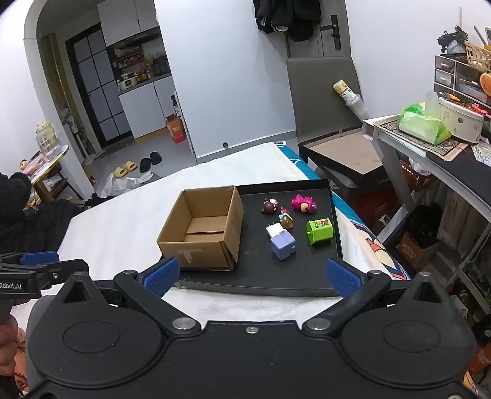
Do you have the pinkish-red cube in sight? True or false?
False.
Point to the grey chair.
<325, 101>
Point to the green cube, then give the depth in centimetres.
<320, 231>, 48.5 centimeters
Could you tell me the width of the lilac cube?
Looks like 5.7 centimeters.
